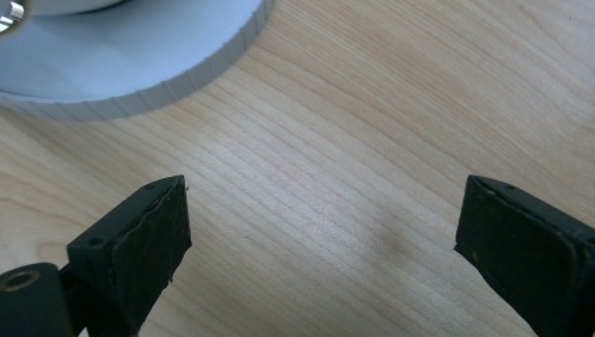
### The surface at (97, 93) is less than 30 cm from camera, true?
Yes.

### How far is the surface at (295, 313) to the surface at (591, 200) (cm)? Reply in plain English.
I get 13.9 cm.

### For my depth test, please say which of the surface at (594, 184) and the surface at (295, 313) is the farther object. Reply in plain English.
Looks like the surface at (594, 184).

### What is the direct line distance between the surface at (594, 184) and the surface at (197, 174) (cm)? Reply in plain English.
Around 17.6 cm.

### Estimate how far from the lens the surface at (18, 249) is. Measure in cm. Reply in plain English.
Estimated at 11.5 cm.

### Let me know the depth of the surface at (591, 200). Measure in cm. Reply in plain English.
The camera is 13.5 cm from the surface at (591, 200).

